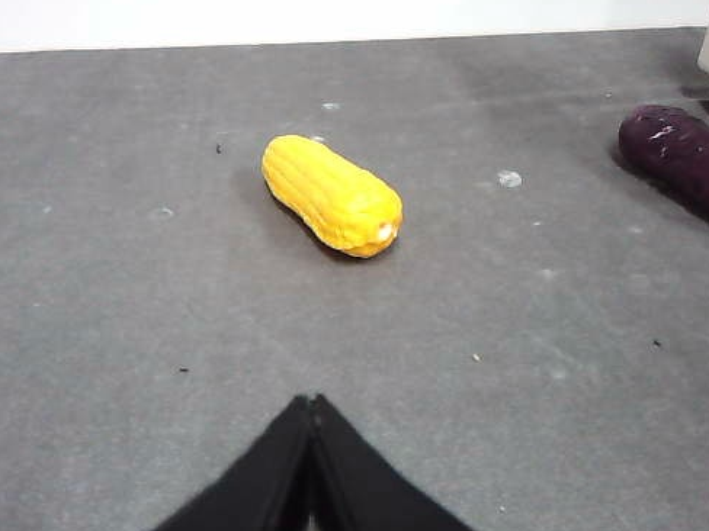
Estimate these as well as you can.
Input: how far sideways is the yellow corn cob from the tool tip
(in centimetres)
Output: right: 1.1
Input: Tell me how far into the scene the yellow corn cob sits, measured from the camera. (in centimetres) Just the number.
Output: 36.1
